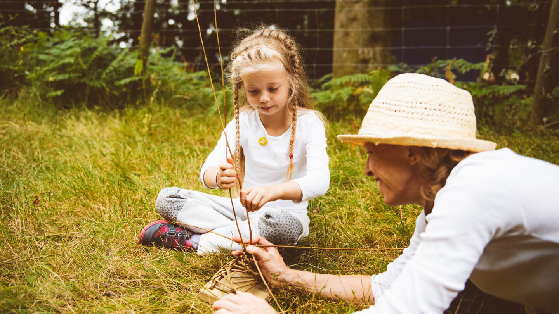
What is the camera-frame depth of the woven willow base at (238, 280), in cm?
167.6
